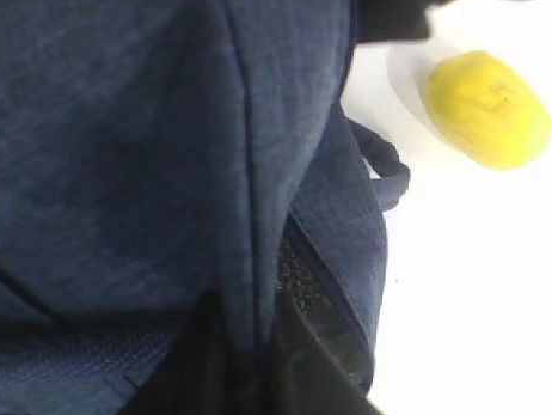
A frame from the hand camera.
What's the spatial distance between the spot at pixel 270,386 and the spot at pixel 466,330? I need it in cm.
29.8 centimetres
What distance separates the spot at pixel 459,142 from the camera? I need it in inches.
13.1 inches
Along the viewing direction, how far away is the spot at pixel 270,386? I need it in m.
0.089 metres
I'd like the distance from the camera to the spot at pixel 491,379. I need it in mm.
367 millimetres
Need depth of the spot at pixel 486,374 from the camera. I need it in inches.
14.4 inches
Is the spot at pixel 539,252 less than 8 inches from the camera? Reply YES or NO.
NO
